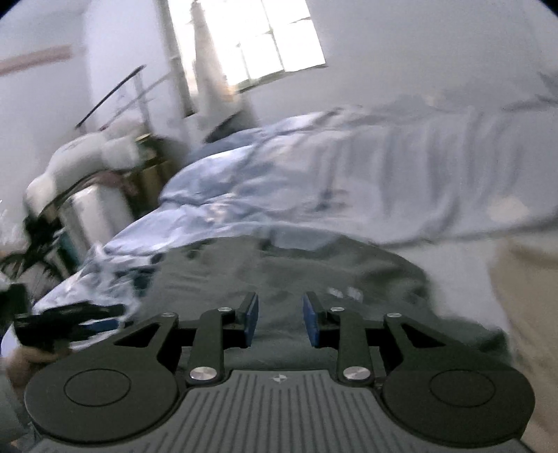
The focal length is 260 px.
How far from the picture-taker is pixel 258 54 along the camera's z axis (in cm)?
120.0

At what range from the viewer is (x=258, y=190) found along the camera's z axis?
817 mm

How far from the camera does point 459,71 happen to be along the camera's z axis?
749 mm

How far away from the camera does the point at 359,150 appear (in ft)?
2.275

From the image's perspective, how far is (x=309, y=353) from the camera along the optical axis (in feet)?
0.852

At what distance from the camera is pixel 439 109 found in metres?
0.695

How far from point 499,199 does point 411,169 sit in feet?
0.799

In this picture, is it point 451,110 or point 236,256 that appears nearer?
point 236,256

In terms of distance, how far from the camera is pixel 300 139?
2.729 ft

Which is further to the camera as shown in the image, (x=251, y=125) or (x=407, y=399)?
(x=251, y=125)

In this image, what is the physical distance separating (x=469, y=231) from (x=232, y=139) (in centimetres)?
113.7

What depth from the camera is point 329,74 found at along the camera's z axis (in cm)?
102.7

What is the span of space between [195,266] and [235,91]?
116.4cm

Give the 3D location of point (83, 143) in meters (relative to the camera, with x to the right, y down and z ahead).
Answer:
(-1.088, -0.512, 1.084)

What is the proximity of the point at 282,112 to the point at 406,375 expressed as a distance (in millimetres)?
1322

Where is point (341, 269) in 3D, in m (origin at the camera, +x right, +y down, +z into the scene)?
(0.088, 0.048, 0.354)

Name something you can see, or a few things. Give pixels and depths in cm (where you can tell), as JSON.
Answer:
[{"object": "beige garment", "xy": [526, 285]}, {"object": "window", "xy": [275, 38]}, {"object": "white cabinet", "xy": [87, 212], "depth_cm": 105.8}]

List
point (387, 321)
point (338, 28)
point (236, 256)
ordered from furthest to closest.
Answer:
point (338, 28)
point (236, 256)
point (387, 321)
